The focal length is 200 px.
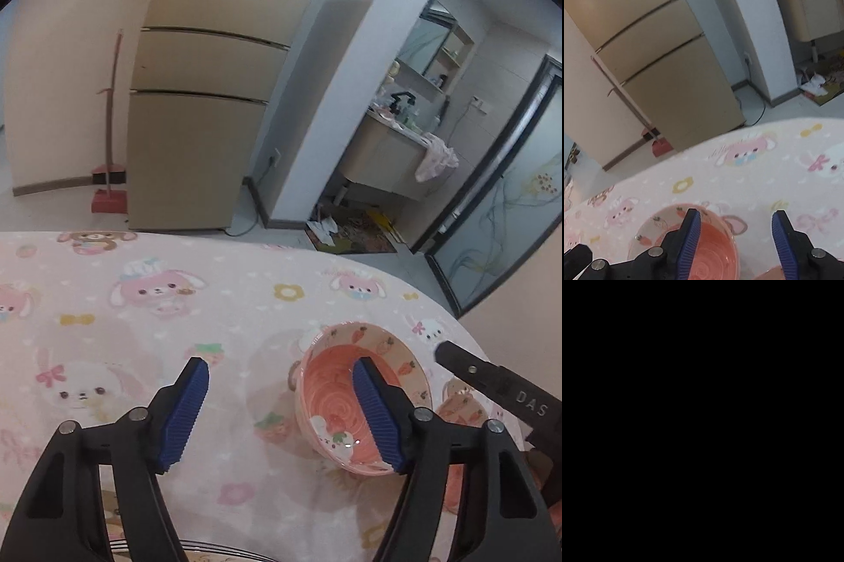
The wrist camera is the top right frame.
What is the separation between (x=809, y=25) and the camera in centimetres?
101.6

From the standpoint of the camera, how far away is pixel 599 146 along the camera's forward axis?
5.688ft

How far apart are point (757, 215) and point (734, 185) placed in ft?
0.17

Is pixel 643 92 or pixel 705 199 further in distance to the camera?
pixel 643 92

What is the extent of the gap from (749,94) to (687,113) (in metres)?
0.68

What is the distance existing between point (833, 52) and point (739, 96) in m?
1.11

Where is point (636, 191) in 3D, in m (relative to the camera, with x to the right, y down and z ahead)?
(-0.121, 0.086, 0.326)

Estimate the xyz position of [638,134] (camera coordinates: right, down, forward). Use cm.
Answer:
(-60.0, -5.8, 174.2)

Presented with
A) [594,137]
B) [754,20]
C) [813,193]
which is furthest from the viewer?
[594,137]

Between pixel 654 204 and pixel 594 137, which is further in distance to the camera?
pixel 594 137

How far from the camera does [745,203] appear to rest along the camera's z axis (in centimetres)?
21.7

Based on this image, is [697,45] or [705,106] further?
[705,106]

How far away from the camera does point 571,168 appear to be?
2.59m

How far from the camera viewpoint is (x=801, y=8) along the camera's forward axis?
0.93m

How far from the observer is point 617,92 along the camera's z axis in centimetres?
125.5

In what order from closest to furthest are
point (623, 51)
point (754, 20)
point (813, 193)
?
point (813, 193), point (623, 51), point (754, 20)

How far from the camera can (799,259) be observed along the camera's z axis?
6.4 cm

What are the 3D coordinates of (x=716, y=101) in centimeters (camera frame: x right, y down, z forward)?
(6.9, -23.6, 118.9)

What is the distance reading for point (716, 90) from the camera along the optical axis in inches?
45.06

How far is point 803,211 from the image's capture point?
7.00 inches

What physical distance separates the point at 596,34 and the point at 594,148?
1.23 m

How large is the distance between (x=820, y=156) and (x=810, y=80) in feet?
4.84

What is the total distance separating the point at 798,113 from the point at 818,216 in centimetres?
121.9
